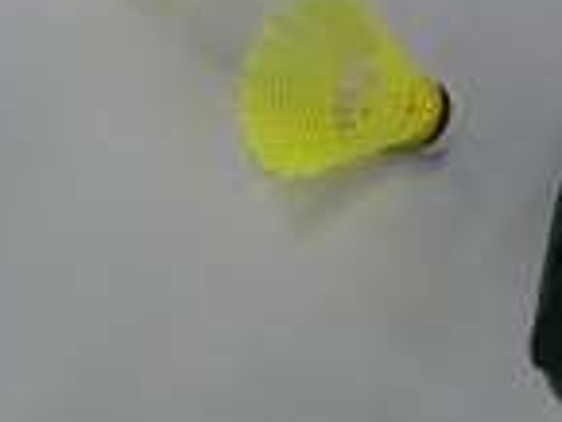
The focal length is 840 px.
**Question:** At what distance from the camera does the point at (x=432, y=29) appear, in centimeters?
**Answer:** 38.6 centimeters

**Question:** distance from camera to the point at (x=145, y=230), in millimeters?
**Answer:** 268 millimeters

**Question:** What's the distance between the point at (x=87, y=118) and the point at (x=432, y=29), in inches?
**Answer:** 6.9 inches

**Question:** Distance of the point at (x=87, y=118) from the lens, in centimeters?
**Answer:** 27.9 centimeters

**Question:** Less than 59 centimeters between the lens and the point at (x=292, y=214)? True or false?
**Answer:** true

